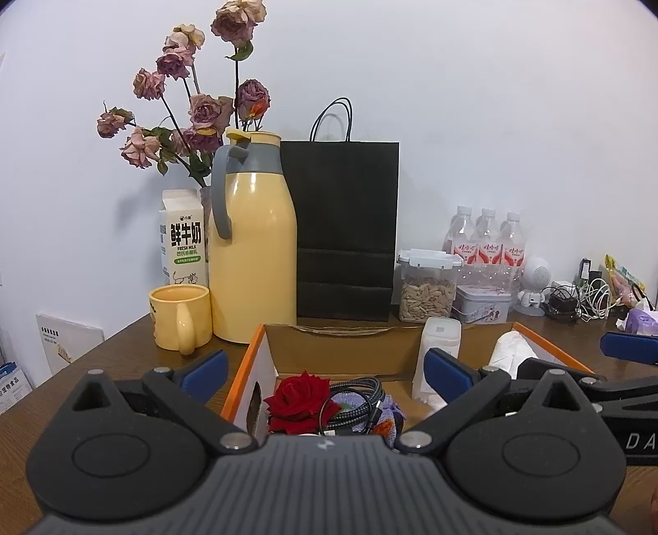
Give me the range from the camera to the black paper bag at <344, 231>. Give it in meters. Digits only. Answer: 0.543
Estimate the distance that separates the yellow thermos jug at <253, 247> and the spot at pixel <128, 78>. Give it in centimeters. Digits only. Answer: 70.0
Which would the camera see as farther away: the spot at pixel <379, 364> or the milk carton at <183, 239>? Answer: milk carton at <183, 239>
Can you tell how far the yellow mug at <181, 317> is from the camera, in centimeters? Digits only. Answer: 35.9
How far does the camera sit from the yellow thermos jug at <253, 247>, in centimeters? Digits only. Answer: 41.4
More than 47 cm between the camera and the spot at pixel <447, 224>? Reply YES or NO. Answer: YES.
